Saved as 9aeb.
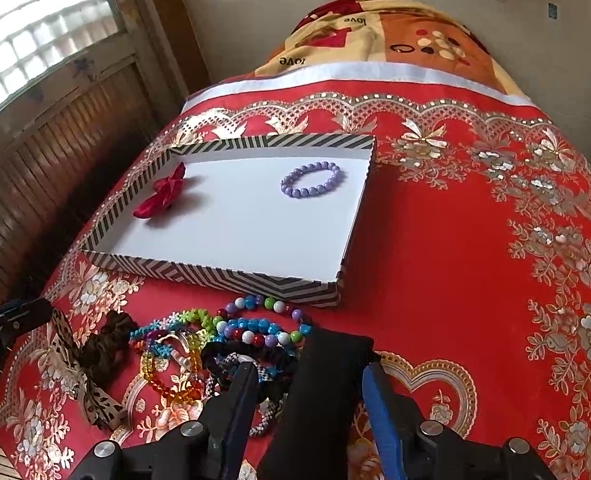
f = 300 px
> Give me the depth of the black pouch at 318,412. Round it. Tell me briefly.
That's 0.16 m.
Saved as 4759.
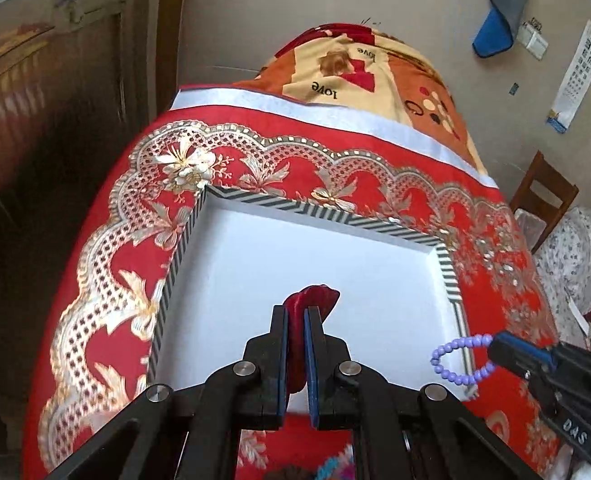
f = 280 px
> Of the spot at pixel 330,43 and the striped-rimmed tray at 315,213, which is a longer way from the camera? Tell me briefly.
Looks like the spot at pixel 330,43.
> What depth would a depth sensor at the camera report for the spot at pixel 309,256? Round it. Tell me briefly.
0.33 m from the camera.
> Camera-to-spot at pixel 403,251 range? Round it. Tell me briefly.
I'd estimate 0.37 m.
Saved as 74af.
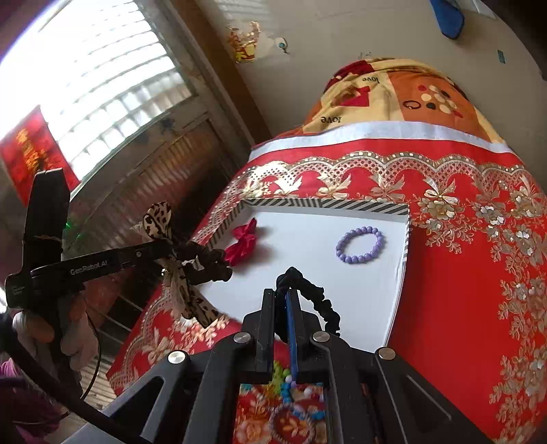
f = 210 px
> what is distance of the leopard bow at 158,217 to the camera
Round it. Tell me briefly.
It's about 0.19 m away.
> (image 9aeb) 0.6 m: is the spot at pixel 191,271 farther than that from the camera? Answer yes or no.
no
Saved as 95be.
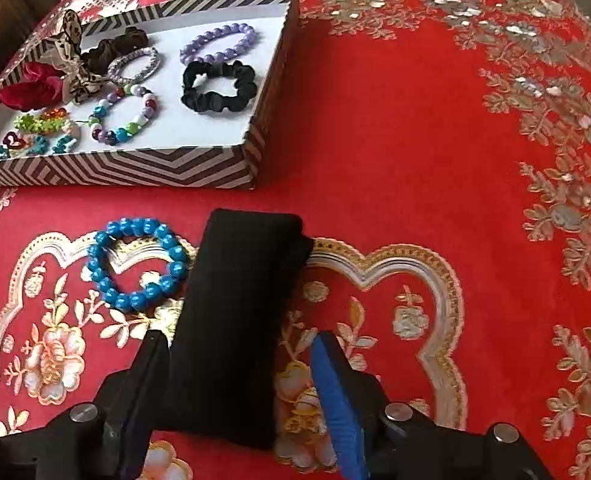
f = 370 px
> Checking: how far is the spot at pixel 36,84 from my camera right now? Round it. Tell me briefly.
The spot at pixel 36,84 sits about 0.30 m away.
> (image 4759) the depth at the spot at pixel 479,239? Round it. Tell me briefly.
Around 0.46 m.
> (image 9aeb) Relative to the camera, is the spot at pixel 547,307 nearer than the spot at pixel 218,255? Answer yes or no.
yes
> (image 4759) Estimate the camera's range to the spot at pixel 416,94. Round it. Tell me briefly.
Somewhere near 0.56 m.
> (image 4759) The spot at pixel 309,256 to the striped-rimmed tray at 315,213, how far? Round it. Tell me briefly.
I'd say 0.05 m.
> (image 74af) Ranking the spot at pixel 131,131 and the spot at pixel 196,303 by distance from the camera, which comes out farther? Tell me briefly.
It would be the spot at pixel 131,131.
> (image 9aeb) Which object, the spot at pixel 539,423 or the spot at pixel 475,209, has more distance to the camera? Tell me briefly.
That's the spot at pixel 475,209.
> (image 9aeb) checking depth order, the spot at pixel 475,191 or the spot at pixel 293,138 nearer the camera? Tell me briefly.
It looks like the spot at pixel 475,191 is nearer.
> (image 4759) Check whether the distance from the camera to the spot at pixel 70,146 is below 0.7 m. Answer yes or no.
yes
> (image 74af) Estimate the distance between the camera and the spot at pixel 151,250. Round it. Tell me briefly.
The depth is 0.18 m.
